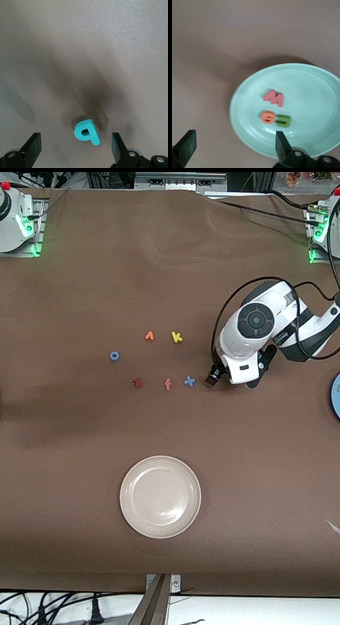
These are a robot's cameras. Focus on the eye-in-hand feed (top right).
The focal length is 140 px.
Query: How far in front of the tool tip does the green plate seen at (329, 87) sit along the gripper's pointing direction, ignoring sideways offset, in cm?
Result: 4.5 cm
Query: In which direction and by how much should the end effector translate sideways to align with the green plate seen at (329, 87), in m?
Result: 0.137 m to the right
